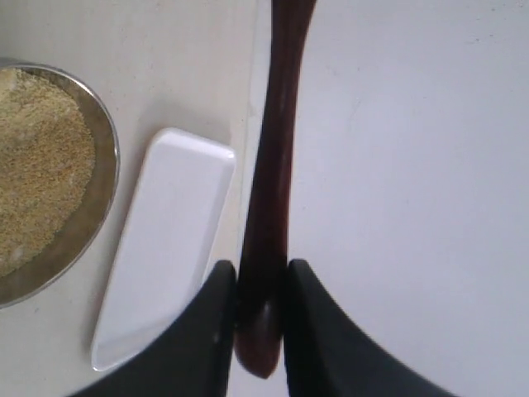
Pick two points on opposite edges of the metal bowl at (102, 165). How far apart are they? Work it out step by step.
True size: about 12.9 cm
Edge pixels: (59, 70), (59, 276)
Size in pixels = 276 - 70 = 206 px
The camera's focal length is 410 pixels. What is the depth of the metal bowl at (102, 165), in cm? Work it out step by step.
Depth = focal length * true size / size in pixels = 410 * 12.9 / 206 = 25.7 cm
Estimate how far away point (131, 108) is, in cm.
37.2
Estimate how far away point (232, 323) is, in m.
0.096
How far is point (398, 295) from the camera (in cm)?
57.3
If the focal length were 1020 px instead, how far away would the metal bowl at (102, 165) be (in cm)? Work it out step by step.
Depth = focal length * true size / size in pixels = 1020 * 12.9 / 206 = 63.9 cm
